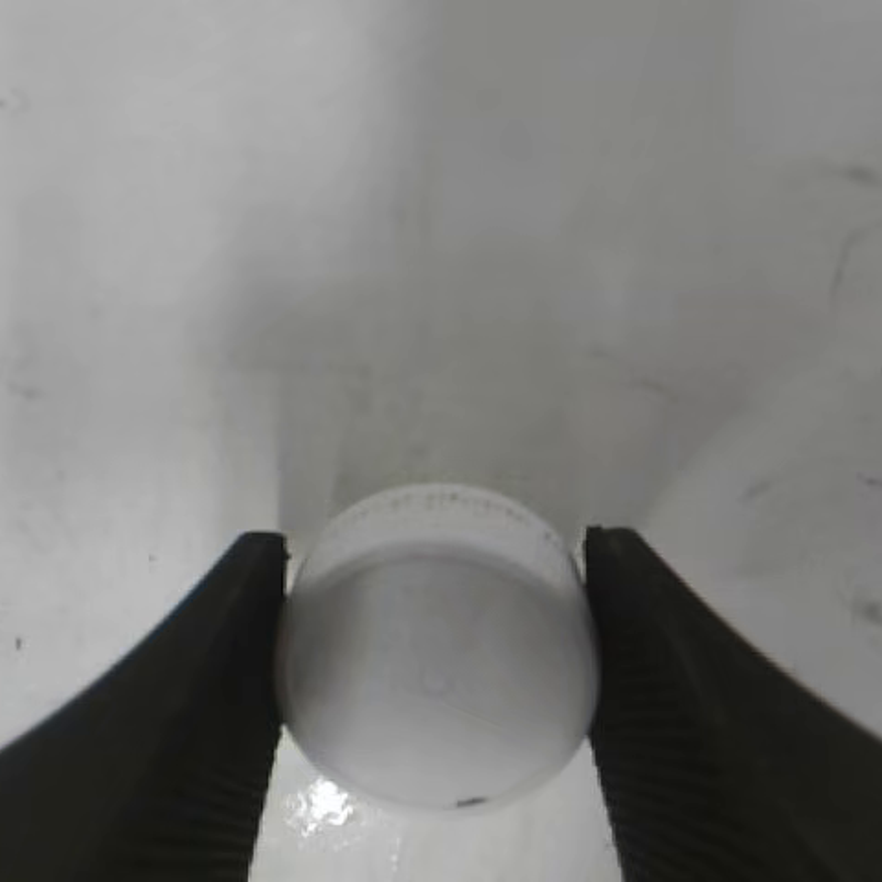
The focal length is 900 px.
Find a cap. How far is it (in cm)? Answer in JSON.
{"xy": [436, 667], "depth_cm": 10.3}
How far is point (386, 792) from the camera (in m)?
0.108
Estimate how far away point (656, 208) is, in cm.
11.5
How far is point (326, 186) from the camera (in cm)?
11.5
